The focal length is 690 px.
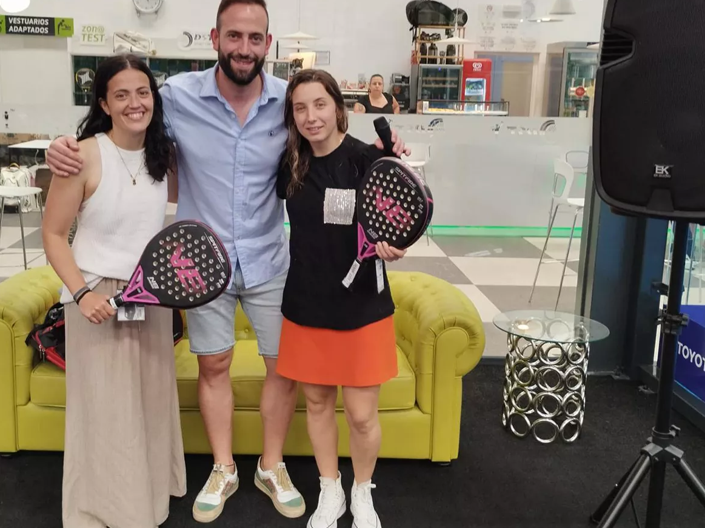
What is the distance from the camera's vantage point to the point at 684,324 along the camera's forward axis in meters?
1.68

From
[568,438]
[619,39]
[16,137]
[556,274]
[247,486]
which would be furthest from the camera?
[556,274]

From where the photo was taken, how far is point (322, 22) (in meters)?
4.02

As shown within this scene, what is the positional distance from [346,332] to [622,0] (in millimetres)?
1057

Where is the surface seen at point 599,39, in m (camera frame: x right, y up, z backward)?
(1.37, 1.25, -3.86)

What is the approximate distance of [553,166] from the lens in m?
3.94

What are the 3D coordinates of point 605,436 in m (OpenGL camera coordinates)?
(1.02, -0.70, -2.89)

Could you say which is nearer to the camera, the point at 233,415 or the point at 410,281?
the point at 233,415

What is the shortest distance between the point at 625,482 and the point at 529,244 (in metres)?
2.57

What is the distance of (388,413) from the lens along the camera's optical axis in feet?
8.13

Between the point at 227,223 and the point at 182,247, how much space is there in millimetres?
265

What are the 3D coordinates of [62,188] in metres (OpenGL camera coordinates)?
(-0.75, 0.20, -1.73)

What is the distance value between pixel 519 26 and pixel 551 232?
1295 mm

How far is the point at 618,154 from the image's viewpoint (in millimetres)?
1585

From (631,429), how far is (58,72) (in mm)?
3163

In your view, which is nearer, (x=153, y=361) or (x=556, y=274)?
(x=153, y=361)

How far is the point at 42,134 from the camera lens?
3.43 meters

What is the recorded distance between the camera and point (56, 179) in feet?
5.71

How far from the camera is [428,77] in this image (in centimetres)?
395

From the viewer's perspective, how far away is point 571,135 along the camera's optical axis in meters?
3.82

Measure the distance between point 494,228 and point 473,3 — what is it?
4.64ft

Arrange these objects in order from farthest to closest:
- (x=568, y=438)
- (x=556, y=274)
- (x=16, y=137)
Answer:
(x=556, y=274) → (x=16, y=137) → (x=568, y=438)

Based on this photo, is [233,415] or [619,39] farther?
[233,415]
